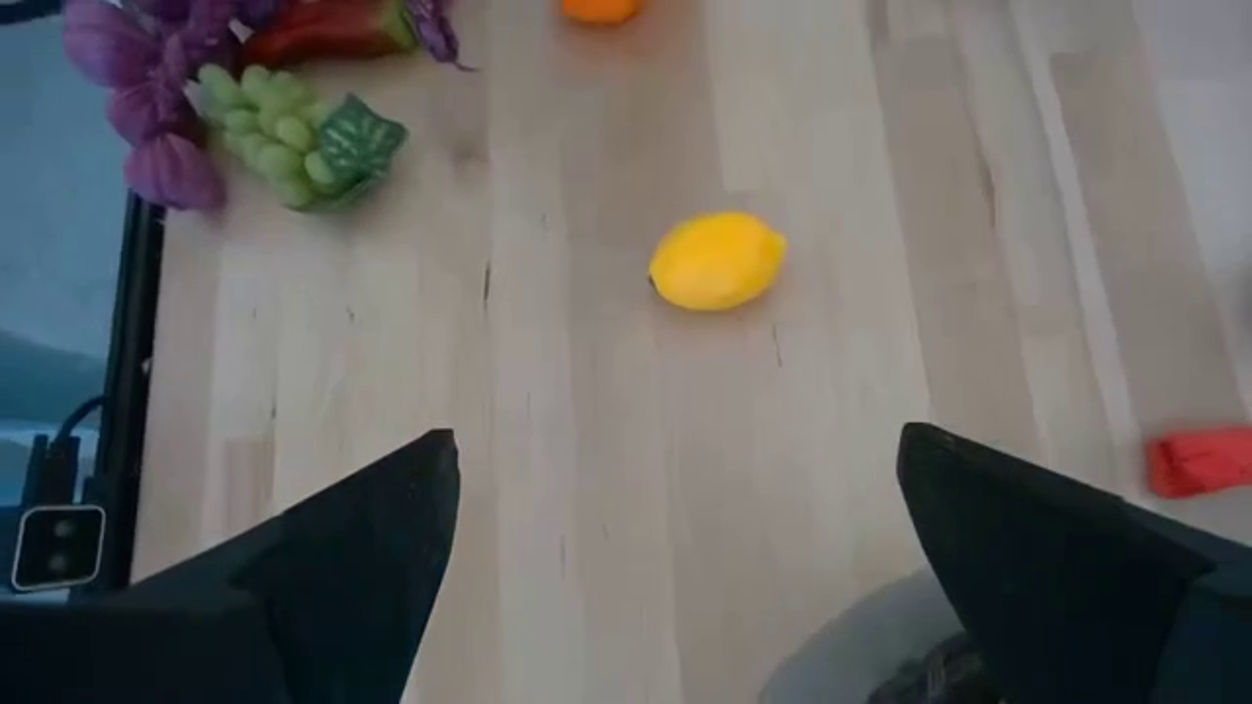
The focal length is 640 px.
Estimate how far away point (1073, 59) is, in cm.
35.1
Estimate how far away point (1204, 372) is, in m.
0.308
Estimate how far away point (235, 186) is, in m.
0.424
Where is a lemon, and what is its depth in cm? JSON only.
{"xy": [718, 264], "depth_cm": 31.7}
